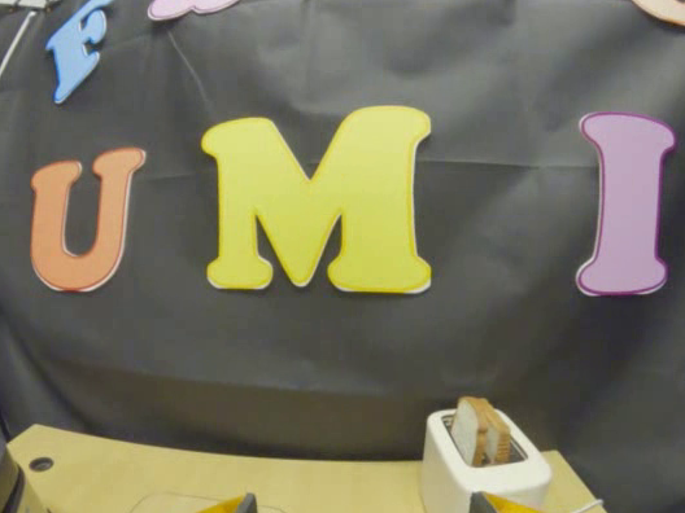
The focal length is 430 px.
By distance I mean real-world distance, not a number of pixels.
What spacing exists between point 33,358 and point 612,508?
1.247m

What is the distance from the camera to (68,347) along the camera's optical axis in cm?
71.0

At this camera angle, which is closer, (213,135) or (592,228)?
(592,228)

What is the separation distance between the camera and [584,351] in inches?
21.75

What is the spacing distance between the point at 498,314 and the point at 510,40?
1.610 ft

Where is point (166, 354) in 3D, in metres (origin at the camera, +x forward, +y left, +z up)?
(0.669, 0.302, -0.176)

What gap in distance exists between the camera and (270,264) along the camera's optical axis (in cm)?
63.1

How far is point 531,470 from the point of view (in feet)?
1.256

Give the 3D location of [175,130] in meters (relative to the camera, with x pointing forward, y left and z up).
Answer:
(0.666, 0.278, 0.258)

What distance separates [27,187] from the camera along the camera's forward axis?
73.0 cm

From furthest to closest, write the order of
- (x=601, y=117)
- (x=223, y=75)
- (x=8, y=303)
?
(x=8, y=303) > (x=223, y=75) > (x=601, y=117)

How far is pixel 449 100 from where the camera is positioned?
576mm

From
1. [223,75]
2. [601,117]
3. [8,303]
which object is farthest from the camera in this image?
[8,303]

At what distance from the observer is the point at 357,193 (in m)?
0.596

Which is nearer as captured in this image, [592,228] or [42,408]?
[592,228]

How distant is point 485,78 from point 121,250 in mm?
664

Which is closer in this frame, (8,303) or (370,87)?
(370,87)

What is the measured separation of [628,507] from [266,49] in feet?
3.556

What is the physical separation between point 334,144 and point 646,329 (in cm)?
55.7

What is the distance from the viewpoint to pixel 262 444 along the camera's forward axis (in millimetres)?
668

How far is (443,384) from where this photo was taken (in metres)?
0.594

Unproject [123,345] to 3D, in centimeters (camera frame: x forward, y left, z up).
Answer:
(68.5, 39.6, -16.1)

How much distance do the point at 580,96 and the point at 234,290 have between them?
0.629 metres
